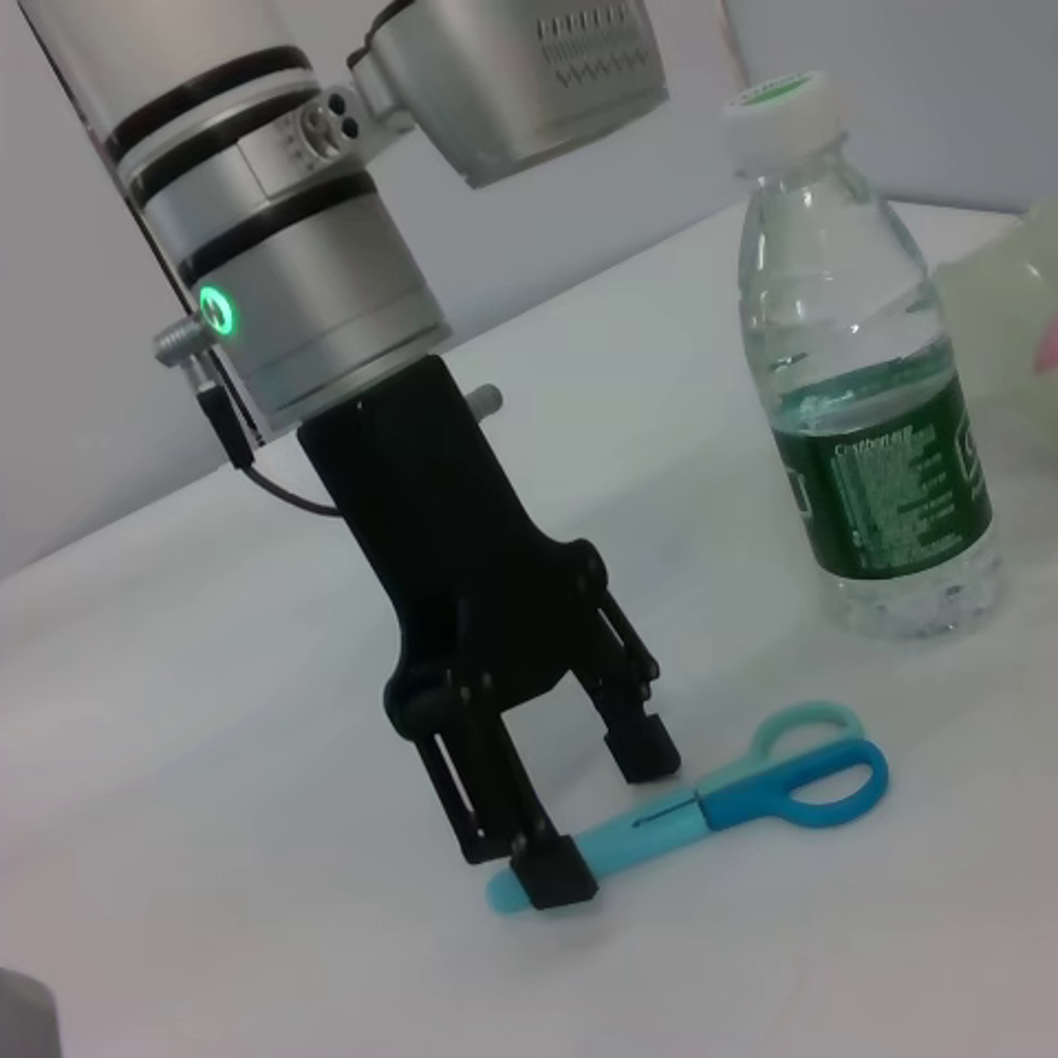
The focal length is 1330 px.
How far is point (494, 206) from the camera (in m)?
0.910
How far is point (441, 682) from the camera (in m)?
0.347
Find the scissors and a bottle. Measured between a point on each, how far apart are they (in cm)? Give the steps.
Scissors: at (754, 787), depth ≈ 39.4 cm
Bottle: at (847, 347), depth ≈ 39.0 cm
Gap in the image plane ≈ 13.2 cm
Depth gap = 39.4 - 39.0 = 0.4 cm
Total distance = sqrt(gap in the image plane^2 + depth gap^2) = sqrt(13.2^2 + 0.4^2) = 13.2 cm
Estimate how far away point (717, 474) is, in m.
0.597
